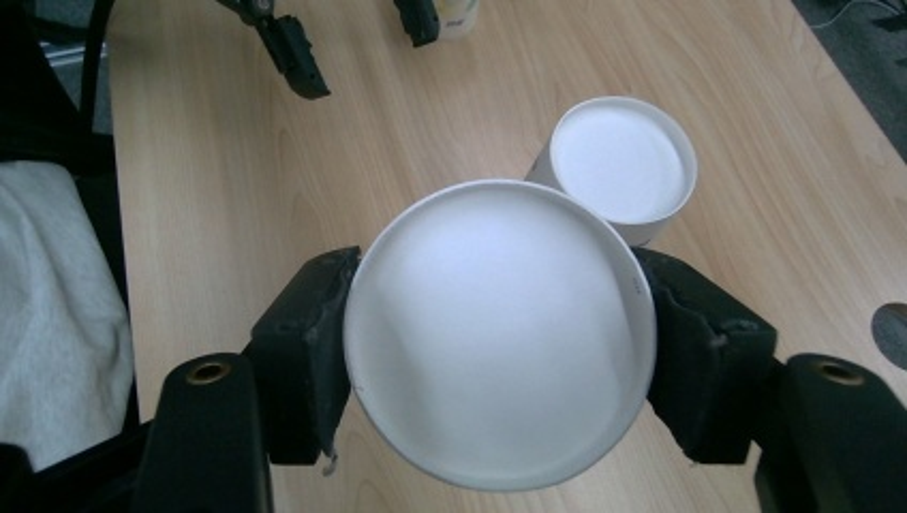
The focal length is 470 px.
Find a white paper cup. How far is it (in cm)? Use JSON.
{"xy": [615, 159], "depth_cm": 17.1}
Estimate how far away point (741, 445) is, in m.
0.073
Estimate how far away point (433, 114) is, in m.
0.374
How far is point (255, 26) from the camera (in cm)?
21.9
